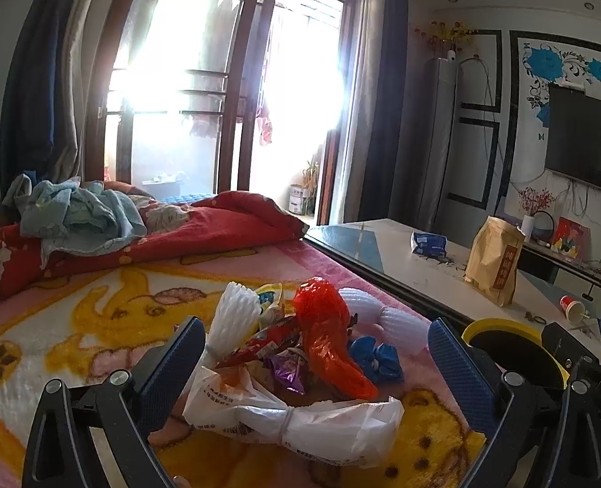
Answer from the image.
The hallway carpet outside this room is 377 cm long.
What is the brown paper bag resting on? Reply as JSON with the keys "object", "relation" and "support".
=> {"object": "brown paper bag", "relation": "on", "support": "table"}
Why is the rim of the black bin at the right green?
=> The rim of the bin is actually yellow, not green.
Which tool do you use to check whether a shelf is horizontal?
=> A spirit level
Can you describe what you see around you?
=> I see a pile of plastic bags and wrappers on a fluffy pink and yellow blanket, with gripper parts on both sides. Behind it are a rumpled red cover, a table with a brown paper bag on it, and bright glass doors. A dark screen hangs on the wall to the right.
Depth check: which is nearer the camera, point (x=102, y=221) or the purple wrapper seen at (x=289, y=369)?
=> purple wrapper seen at (x=289, y=369)
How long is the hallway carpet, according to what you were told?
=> 377 cm
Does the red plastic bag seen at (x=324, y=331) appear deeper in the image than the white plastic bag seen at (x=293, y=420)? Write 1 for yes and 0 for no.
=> 1
